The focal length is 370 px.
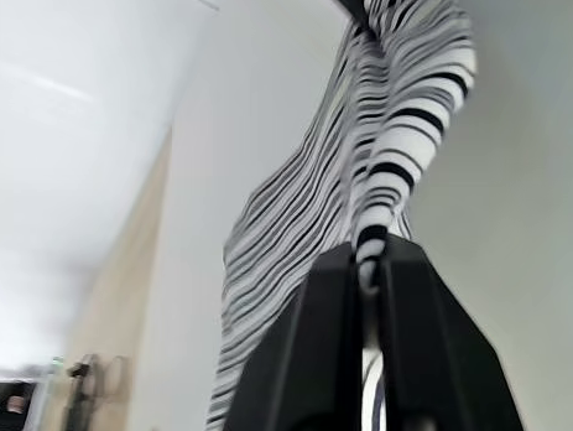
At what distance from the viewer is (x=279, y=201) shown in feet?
0.921

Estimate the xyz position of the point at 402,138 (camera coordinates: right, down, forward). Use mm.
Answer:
(31, -20, 96)

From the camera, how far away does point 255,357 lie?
0.063 meters

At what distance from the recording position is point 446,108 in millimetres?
108

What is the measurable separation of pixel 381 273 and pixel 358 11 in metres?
0.180

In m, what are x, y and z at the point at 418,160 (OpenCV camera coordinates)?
(0.035, -0.015, 0.095)

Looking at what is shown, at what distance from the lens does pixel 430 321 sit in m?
0.060

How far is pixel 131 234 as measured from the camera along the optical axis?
100.0cm

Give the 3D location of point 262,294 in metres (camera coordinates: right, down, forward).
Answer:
(-0.016, 0.054, 0.260)

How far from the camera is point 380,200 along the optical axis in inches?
3.42

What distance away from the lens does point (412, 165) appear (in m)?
0.093

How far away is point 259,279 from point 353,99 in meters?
0.138

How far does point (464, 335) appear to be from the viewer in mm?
57

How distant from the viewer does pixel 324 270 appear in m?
0.074
